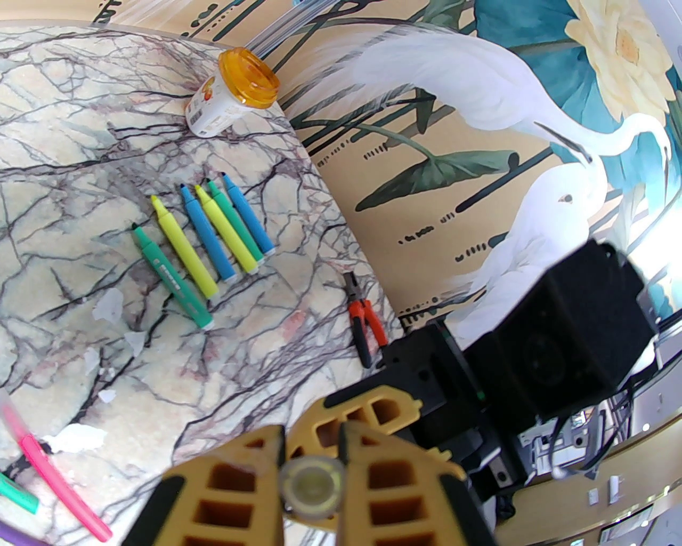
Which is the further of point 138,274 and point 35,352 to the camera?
point 138,274

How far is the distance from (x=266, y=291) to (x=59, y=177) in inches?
10.67

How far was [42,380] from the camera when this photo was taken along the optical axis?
0.606 ft

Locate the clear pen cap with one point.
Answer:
[311, 488]

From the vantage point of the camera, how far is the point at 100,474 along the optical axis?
18.7 centimetres

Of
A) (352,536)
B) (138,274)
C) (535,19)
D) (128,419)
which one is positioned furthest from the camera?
(535,19)

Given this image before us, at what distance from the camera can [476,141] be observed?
606 millimetres

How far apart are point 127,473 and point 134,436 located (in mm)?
32

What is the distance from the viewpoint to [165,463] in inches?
9.28

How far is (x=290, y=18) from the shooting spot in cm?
63.3

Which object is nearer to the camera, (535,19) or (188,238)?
(188,238)

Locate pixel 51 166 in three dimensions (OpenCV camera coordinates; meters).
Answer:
(-0.234, -0.086, 0.246)

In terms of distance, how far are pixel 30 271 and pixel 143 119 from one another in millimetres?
236

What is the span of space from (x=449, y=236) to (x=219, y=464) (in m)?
0.701

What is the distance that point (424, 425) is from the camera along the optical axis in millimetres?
142

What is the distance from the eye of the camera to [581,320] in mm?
73

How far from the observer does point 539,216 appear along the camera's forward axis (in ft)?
1.957

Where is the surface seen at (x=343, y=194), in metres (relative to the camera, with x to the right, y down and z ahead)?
(0.072, -0.144, 0.750)
